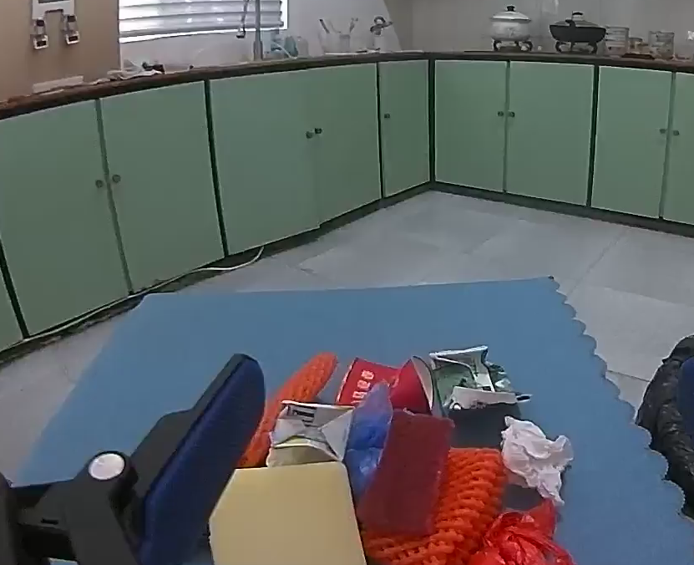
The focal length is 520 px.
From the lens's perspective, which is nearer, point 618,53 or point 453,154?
point 618,53

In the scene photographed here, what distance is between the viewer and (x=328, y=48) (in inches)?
100.68

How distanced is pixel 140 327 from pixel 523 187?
7.018 feet

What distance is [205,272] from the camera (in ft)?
6.340

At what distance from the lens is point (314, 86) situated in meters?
1.995

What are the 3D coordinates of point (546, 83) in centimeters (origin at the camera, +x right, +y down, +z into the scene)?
(88.1, -89.7, 206.0)

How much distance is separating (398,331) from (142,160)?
135.2 cm

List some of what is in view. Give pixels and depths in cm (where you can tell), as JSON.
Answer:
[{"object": "tan water dispenser", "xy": [52, 31]}, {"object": "curved tap", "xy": [258, 51]}, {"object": "white pot", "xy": [511, 27], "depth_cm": 225.1}, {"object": "black pan", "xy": [578, 31], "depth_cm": 200.0}]

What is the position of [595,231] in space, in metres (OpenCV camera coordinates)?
(1.063, -0.204, 2.022)

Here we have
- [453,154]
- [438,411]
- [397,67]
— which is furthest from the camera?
[453,154]

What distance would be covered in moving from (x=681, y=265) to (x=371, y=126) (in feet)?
4.867

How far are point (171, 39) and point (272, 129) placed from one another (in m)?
0.673

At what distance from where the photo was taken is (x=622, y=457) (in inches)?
13.31

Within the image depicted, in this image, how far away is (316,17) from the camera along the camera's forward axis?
2.467 m

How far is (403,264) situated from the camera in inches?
75.91

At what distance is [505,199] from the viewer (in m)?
2.462

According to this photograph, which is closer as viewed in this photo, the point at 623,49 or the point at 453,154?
the point at 623,49

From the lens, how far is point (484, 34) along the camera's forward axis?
2659 mm
